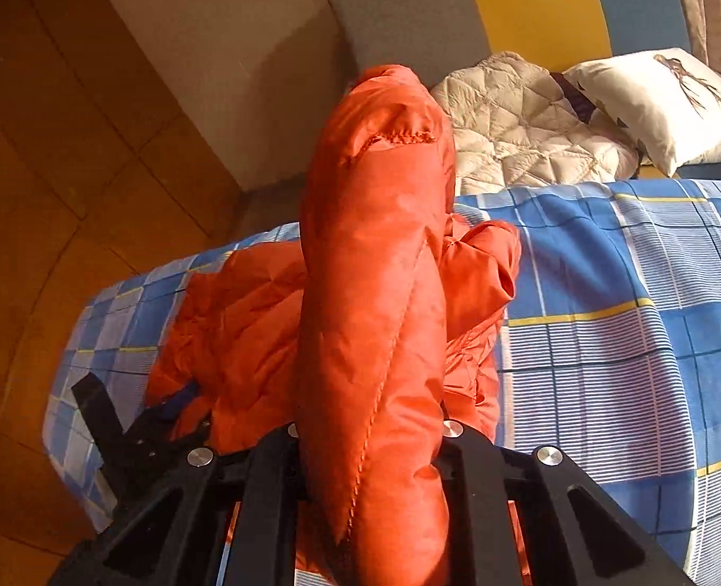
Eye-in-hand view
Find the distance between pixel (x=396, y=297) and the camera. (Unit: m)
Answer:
0.077
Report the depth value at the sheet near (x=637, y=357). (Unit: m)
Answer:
0.197
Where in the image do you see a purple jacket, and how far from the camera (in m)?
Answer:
no purple jacket visible
